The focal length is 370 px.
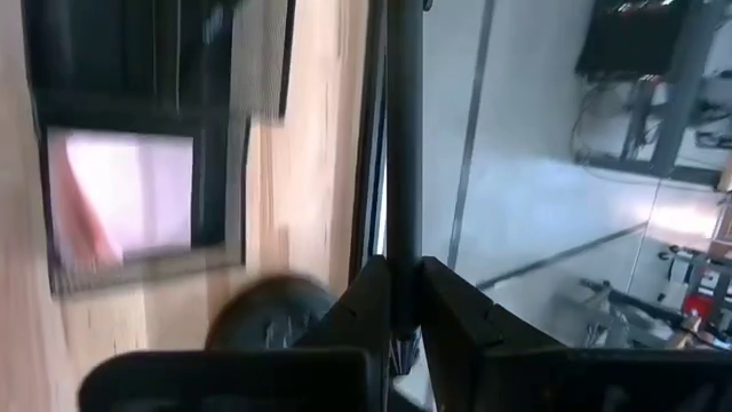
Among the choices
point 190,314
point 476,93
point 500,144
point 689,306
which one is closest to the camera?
point 190,314

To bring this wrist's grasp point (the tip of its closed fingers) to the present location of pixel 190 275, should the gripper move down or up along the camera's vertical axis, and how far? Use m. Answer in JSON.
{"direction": "down", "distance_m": 0.034}

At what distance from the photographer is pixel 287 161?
31.7 centimetres

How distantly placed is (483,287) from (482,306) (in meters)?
2.317

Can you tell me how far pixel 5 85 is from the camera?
0.650 feet

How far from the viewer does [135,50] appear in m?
0.224

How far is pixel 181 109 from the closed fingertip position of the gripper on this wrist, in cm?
21.6

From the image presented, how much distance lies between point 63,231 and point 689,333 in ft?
12.566

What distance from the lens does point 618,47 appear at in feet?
7.442

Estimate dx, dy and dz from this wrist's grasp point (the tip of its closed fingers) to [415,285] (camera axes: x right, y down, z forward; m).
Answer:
(0.000, 0.001, -0.014)

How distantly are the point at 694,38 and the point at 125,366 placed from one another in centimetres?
289.3

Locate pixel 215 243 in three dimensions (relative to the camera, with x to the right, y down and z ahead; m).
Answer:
(-0.126, 0.027, 0.295)

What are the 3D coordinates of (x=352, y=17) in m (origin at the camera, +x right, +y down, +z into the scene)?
(-0.019, -0.165, 0.322)

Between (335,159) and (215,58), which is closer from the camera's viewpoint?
(215,58)

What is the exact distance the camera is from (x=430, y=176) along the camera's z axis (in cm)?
171.3

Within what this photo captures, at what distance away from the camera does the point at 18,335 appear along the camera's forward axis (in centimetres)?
23.5

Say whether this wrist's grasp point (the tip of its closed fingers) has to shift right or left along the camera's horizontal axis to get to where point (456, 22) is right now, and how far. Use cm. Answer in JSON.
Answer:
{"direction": "right", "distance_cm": 33.7}

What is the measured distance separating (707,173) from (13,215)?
4.199 m

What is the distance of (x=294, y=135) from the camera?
0.316m

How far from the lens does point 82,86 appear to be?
0.215 meters

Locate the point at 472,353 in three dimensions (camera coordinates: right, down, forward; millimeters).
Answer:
(16, 23, 60)

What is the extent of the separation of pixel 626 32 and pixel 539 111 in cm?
74.4

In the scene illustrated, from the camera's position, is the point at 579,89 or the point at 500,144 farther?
the point at 579,89

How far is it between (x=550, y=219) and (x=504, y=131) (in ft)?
3.140

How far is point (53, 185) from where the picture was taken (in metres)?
0.220

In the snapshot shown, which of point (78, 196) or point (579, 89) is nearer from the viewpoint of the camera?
point (78, 196)

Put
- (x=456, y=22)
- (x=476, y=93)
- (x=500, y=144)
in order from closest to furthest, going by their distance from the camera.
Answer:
(x=456, y=22) → (x=476, y=93) → (x=500, y=144)
